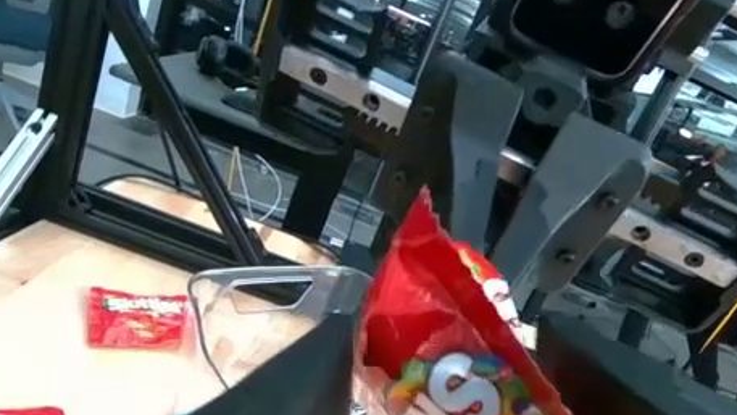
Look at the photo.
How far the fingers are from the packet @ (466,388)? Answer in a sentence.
The gap from the gripper tips to the packet @ (466,388) is around 2.2 centimeters.
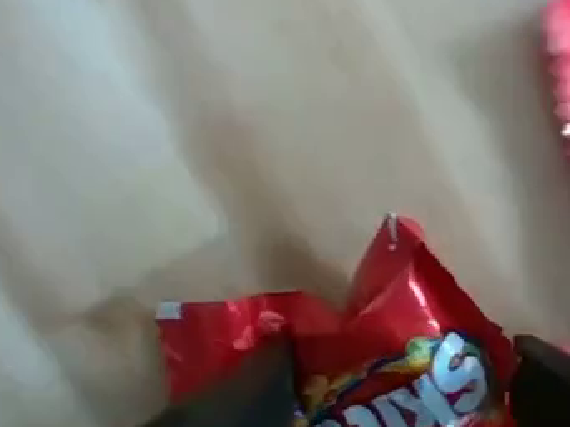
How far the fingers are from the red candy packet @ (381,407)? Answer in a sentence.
The gap from the gripper tips to the red candy packet @ (381,407) is around 1.8 centimeters.
